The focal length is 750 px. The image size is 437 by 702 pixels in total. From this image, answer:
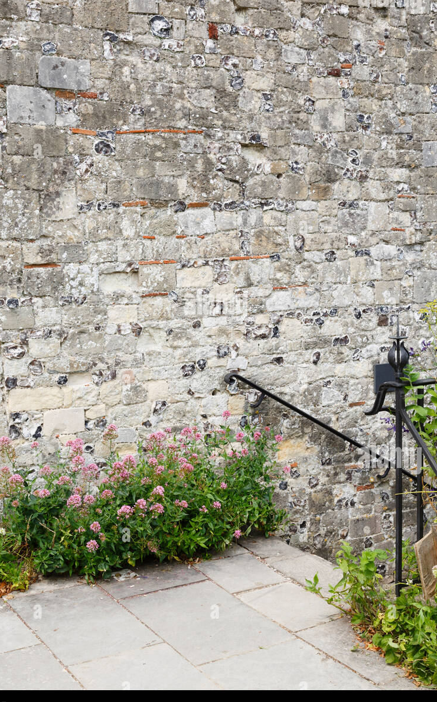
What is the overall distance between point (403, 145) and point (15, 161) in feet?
9.06

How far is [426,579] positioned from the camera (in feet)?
9.78

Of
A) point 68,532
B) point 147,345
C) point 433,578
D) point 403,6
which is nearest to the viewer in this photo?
point 433,578

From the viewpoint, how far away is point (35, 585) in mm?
3666

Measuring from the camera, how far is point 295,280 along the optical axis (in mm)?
4828

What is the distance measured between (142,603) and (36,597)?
19.9 inches

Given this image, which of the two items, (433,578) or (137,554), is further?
(137,554)

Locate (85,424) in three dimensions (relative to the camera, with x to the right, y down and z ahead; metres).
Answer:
(-0.74, 0.41, 4.18)

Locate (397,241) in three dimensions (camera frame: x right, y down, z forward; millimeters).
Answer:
(1265, -776, 5273)

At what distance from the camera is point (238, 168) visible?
454 centimetres

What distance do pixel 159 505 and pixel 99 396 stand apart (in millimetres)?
785

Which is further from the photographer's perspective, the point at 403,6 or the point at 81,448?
the point at 403,6

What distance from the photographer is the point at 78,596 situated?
3.55 metres

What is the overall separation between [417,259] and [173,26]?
2376mm

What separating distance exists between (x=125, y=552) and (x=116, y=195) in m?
1.93

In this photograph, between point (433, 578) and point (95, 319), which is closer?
point (433, 578)

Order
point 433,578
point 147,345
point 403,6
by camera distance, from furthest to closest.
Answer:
point 403,6
point 147,345
point 433,578

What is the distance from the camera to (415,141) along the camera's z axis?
5.28 m

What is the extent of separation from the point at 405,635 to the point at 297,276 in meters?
2.47

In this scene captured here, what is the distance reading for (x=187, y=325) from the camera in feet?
14.6

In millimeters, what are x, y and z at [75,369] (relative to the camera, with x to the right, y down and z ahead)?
(-791, 103, 4126)

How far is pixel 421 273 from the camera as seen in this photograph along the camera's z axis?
5.42 meters

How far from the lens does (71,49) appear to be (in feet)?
13.0
